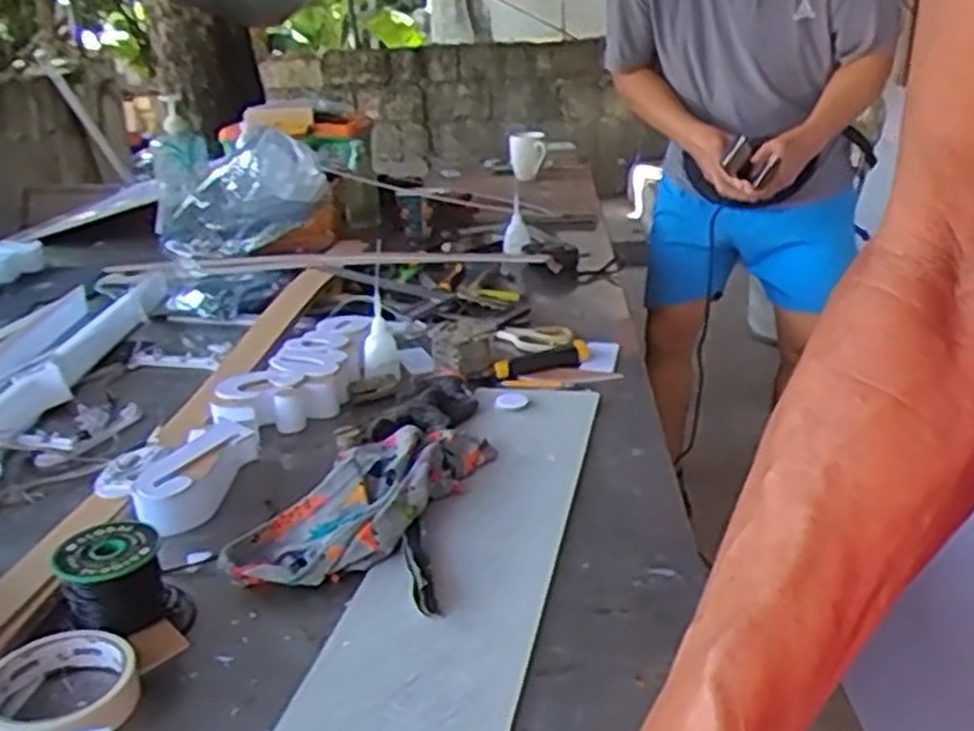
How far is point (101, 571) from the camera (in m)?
0.59
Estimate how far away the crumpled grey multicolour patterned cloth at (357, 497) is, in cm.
74.2
